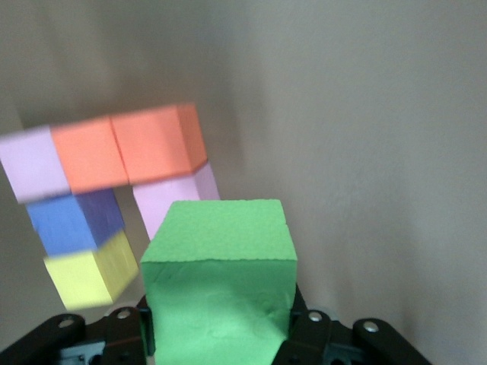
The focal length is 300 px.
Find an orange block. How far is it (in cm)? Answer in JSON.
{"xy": [161, 144], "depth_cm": 26.4}
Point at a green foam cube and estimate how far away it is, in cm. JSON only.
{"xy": [218, 260], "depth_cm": 11.1}
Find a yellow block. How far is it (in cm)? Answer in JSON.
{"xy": [88, 277], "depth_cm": 30.6}
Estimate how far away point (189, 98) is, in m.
0.30
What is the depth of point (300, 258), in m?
0.34
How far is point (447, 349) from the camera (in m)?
0.35
